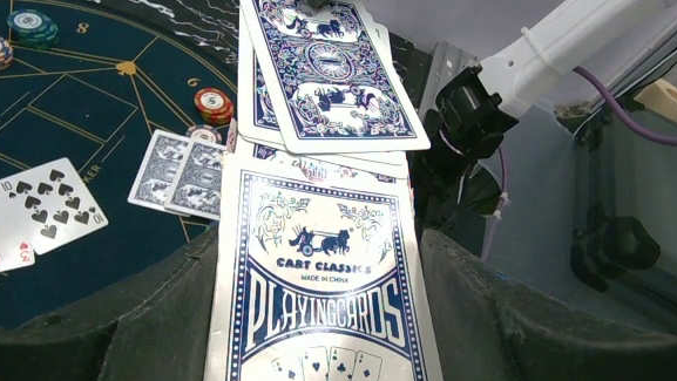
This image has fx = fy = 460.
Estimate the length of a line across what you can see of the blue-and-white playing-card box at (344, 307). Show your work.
Physical size ≈ 6.1 cm
Endpoints: (214, 307), (427, 307)
Size in pixels = 427 − 214 = 213 px
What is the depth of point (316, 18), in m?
0.20
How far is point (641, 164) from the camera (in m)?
0.63
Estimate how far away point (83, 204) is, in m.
0.43
